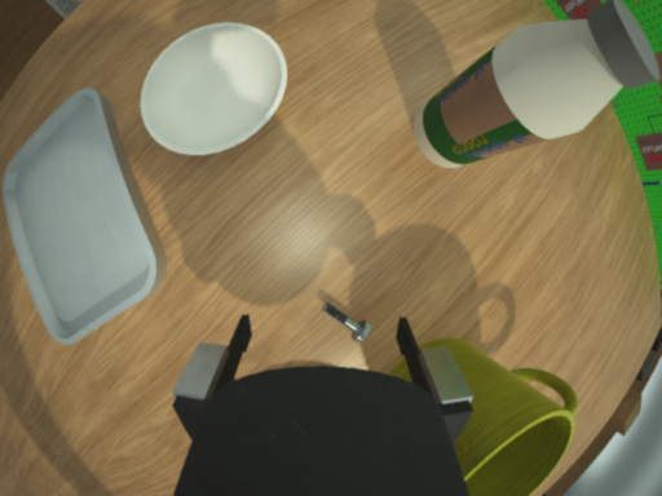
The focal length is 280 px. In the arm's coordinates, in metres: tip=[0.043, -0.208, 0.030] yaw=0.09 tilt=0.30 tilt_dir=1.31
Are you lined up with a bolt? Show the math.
Bolt: at (358, 328)
Spot straight below the gripper: (319, 311)
Error right in the image ≈ 0.022 m
Error up in the image ≈ -0.008 m
Image right, in the arm's axes = (cos(yaw), sin(yaw)) = (cos(0.09), sin(0.09)) = (0.996, 0.090)
Image up, in the arm's axes = (-sin(yaw), cos(yaw)) = (-0.090, 0.996)
Move = error right × image right + error up × image up = 0.022 × (0.996, 0.090) + (-0.008) × (-0.090, 0.996) = (0.023, -0.006) m
New position = tip + move = (0.043, -0.208) + (0.023, -0.006) = (0.066, -0.214) m
Length of the move = √(0.023² + (-0.006)²) = 0.024 m
Lined up (within 0.02 m)? 0.024 ≥ 0.02, so no
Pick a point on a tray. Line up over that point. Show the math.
Tray: at (80, 220)
Spot straight below the gripper: (319, 311)
Error right in the image ≈ -0.171 m
Error up in the image ≈ 0.057 m
Image right, in the arm's axes = (cos(yaw), sin(yaw)) = (cos(0.09), sin(0.09)) = (0.996, 0.090)
Image up, in the arm's axes = (-sin(yaw), cos(yaw)) = (-0.090, 0.996)
Move = error right × image right + error up × image up = -0.171 × (0.996, 0.090) + 0.057 × (-0.090, 0.996) = (-0.175, 0.041) m
New position = tip + move = (0.043, -0.208) + (-0.175, 0.041) = (-0.132, -0.167) m
Length of the move = √((-0.175)² + 0.041²) = 0.180 m
Already lined up (within 0.02 m)? 0.180 ≥ 0.02, so no
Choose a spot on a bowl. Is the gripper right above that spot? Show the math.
Bowl: at (213, 88)
Spot straight below the gripper: (319, 311)
Error right in the image ≈ -0.071 m
Error up in the image ≈ 0.139 m
Image right, in the arm's axes = (cos(yaw), sin(yaw)) = (cos(0.09), sin(0.09)) = (0.996, 0.090)
Image up, in the arm's axes = (-sin(yaw), cos(yaw)) = (-0.090, 0.996)
Move = error right × image right + error up × image up = -0.071 × (0.996, 0.090) + 0.139 × (-0.090, 0.996) = (-0.083, 0.132) m
New position = tip + move = (0.043, -0.208) + (-0.083, 0.132) = (-0.040, -0.076) m
Length of the move = √((-0.083)² + 0.132²) = 0.156 m
Lined up (within 0.02 m)? 0.156 ≥ 0.02, so no
